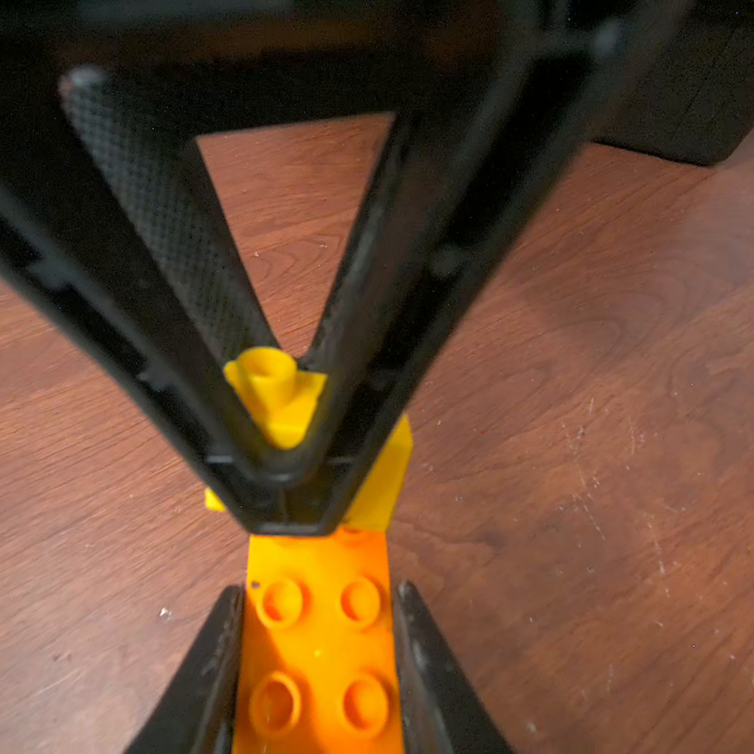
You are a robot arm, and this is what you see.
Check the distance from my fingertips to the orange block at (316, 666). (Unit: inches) It measures 0.6 in.
